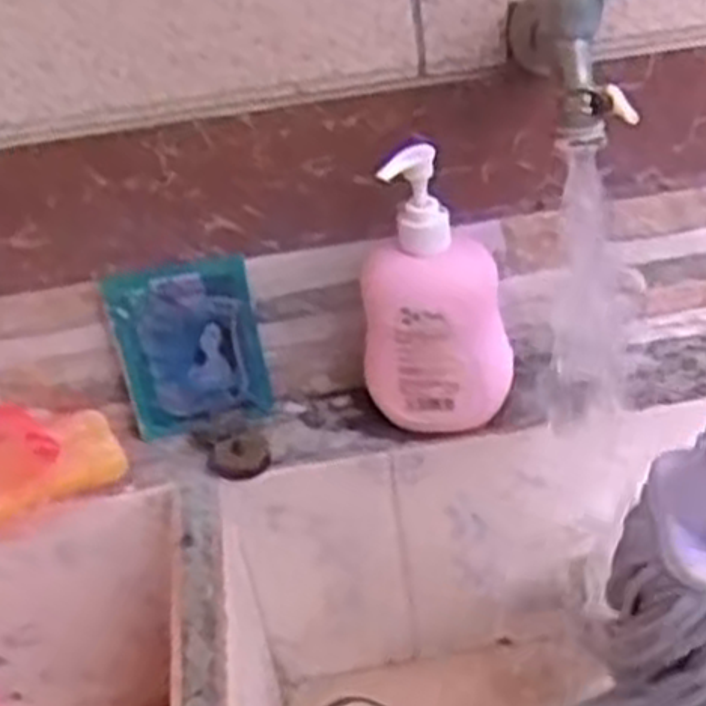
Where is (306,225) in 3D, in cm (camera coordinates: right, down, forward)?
(-2.9, -7.9, 75.6)

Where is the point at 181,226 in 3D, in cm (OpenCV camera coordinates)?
(-10.4, -7.6, 74.3)

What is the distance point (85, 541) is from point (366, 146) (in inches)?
12.24

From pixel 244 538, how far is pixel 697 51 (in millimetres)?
420

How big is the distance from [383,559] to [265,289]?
205 millimetres

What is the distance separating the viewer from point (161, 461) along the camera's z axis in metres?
0.80

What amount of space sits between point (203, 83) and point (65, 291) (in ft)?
0.53

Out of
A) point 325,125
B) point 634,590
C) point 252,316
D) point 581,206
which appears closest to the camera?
point 634,590

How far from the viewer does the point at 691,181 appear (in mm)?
769

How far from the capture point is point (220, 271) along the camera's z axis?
76.2cm

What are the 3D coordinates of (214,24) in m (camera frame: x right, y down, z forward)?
(-0.075, -0.180, 0.678)

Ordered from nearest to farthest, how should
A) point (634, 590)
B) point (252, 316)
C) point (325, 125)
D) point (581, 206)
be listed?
point (634, 590) < point (581, 206) < point (325, 125) < point (252, 316)

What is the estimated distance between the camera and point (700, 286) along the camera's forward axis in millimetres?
824

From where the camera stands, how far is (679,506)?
0.56m

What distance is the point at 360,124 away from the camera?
72.0 centimetres

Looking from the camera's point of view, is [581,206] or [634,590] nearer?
[634,590]

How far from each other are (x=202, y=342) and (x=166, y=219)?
0.298 feet

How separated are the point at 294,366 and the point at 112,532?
162 mm

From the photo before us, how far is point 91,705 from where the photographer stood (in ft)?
2.82

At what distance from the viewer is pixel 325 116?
71.4 cm

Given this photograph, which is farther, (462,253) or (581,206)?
(462,253)

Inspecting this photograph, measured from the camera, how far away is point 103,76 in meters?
0.69

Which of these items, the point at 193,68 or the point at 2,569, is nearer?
the point at 193,68
